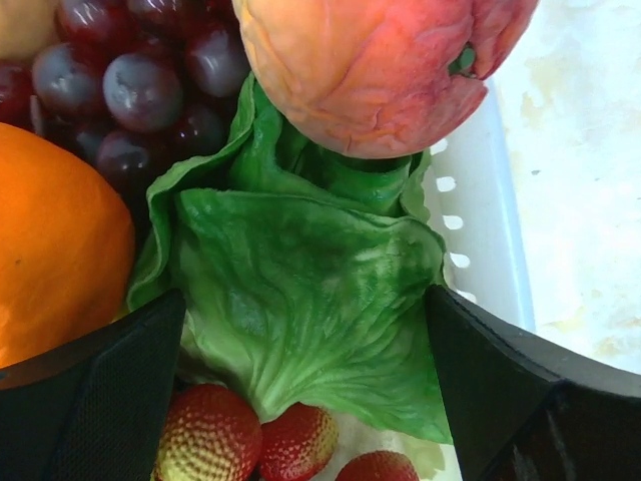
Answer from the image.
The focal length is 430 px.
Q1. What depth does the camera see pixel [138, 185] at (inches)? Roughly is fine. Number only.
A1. 5

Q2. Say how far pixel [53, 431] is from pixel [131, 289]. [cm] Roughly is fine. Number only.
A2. 5

